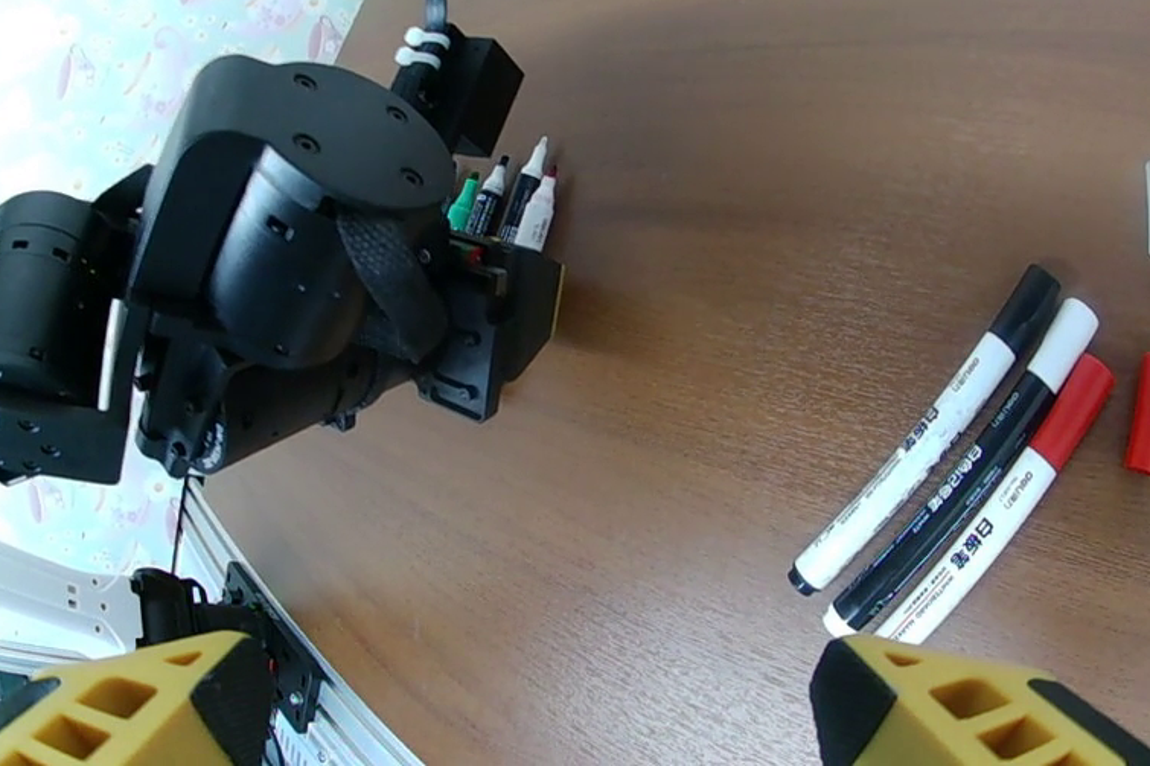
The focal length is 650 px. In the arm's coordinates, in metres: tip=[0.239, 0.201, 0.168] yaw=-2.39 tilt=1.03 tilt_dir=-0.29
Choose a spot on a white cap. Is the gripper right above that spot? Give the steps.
White cap: at (1076, 323)
Where the gripper would land: (833, 605)
Gap right in the image ≈ 0.104 m
Gap up in the image ≈ 0.077 m
Image right, in the arm's axes = (cos(yaw), sin(yaw)) = (cos(-2.39), sin(-2.39)) = (-0.731, -0.683)
Image up, in the arm's axes = (-sin(yaw), cos(yaw)) = (0.683, -0.731)
Move = gap right × image right + gap up × image up = 0.104 × (-0.731, -0.683) + 0.077 × (0.683, -0.731) = (-0.023, -0.127) m
New position = tip + move = (0.239, 0.201) + (-0.023, -0.127) = (0.216, 0.074) m
Distance to move = √((-0.023)² + (-0.127)²) = 0.129 m
Lined up (within 0.02 m)? 0.129 ≥ 0.02, so no
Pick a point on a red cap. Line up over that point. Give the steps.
Red cap: at (1083, 395)
Where the gripper would land: (833, 605)
Gap right in the image ≈ 0.100 m
Gap up in the image ≈ 0.053 m
Image right, in the arm's axes = (cos(yaw), sin(yaw)) = (cos(-2.39), sin(-2.39)) = (-0.731, -0.683)
Image up, in the arm's axes = (-sin(yaw), cos(yaw)) = (0.683, -0.731)
Move = gap right × image right + gap up × image up = 0.100 × (-0.731, -0.683) + 0.053 × (0.683, -0.731) = (-0.037, -0.107) m
New position = tip + move = (0.239, 0.201) + (-0.037, -0.107) = (0.202, 0.094) m
Distance to move = √((-0.037)² + (-0.107)²) = 0.113 m
Lined up before the move (within 0.02 m)? 0.113 ≥ 0.02, so no
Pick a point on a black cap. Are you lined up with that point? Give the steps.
Black cap: at (1021, 323)
Where the gripper would land: (833, 605)
Gap right in the image ≈ 0.082 m
Gap up in the image ≈ 0.082 m
Image right, in the arm's axes = (cos(yaw), sin(yaw)) = (cos(-2.39), sin(-2.39)) = (-0.731, -0.683)
Image up, in the arm's axes = (-sin(yaw), cos(yaw)) = (0.683, -0.731)
Move = gap right × image right + gap up × image up = 0.082 × (-0.731, -0.683) + 0.082 × (0.683, -0.731) = (-0.004, -0.116) m
New position = tip + move = (0.239, 0.201) + (-0.004, -0.116) = (0.235, 0.085) m
Distance to move = √((-0.004)² + (-0.116)²) = 0.116 m
Lined up (within 0.02 m)? 0.116 ≥ 0.02, so no
